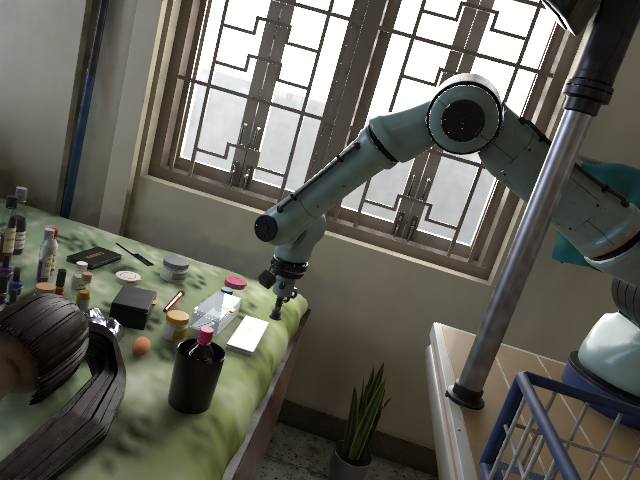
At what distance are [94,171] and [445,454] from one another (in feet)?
5.97

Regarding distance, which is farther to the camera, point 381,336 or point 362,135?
point 381,336

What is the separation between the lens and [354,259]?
1.94 metres

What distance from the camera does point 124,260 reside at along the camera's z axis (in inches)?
66.32

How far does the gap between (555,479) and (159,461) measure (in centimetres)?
64.7

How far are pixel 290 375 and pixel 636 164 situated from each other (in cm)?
143.1

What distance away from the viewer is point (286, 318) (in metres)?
1.62

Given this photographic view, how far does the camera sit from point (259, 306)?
163.8 cm

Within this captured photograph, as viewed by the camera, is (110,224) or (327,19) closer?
(327,19)

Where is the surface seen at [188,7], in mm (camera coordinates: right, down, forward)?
(-485, -857, 1885)

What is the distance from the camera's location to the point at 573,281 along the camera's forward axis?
1.84 m

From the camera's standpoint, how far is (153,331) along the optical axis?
4.287 ft

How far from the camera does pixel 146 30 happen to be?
1826 millimetres

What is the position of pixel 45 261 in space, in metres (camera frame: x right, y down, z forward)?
(-0.732, 0.057, 1.363)

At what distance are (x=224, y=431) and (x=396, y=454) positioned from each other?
1.27 meters

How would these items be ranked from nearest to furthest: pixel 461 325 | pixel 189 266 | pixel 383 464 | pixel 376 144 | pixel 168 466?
pixel 376 144
pixel 168 466
pixel 189 266
pixel 461 325
pixel 383 464

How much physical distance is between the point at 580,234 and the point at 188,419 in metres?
0.79

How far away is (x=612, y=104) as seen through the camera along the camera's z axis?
1697 mm

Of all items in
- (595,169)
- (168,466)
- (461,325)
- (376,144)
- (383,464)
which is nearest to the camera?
(376,144)

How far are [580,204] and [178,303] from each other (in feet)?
3.69

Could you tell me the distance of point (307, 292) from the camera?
2.00 meters

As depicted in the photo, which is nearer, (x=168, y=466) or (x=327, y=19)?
(x=168, y=466)

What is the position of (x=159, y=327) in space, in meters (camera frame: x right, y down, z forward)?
(-0.419, 0.229, 1.336)
